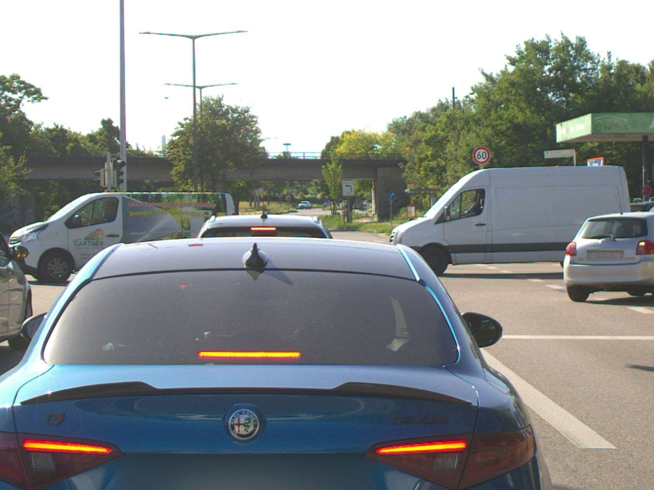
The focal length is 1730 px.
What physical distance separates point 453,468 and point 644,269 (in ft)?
78.3

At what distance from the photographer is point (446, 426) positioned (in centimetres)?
466

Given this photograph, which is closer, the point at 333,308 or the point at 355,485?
the point at 355,485

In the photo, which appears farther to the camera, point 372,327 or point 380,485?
point 372,327

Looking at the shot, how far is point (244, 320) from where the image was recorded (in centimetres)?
478

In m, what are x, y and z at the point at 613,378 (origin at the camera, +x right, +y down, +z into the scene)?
(2.70, 1.25, 16.35)

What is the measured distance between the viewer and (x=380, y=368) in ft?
15.9

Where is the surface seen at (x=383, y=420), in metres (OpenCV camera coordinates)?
(0.15, 0.46, 4.55)

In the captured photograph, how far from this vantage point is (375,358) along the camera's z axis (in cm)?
500

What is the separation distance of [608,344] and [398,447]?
15.7 m

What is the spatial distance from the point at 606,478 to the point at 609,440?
62.3 inches

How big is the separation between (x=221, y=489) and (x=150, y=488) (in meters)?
0.21

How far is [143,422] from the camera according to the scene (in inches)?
179

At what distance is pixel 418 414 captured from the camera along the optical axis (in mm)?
4625

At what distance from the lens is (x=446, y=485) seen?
4665 millimetres

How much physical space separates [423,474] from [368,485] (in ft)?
0.59

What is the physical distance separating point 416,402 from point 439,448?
0.23m

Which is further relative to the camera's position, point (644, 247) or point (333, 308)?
point (644, 247)

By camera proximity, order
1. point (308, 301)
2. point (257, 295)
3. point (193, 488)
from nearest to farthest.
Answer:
point (193, 488) < point (257, 295) < point (308, 301)

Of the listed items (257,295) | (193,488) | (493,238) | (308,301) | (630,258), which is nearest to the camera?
(193,488)

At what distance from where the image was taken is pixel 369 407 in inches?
179

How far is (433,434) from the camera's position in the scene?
15.3 feet

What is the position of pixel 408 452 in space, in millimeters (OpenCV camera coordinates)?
(215, 549, 4605)
